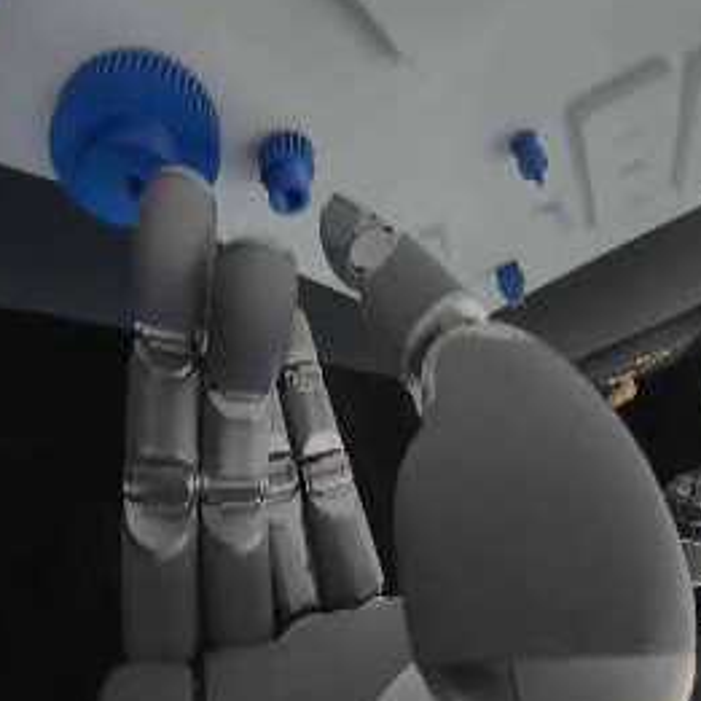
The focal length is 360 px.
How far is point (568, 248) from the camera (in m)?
0.248
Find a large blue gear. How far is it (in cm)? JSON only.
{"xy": [124, 127], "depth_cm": 8.1}
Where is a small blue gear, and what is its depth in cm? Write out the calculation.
Location: (288, 159)
Edges: (286, 132), (286, 213)
Size in the image = 213 - 132 = 81 px
Physical size ≈ 2.5 cm
Distance from the camera = focal length * physical size / size in the image = 360 * 2.5 / 81 = 11.1 cm
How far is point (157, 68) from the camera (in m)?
0.077
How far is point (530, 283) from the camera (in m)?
0.291
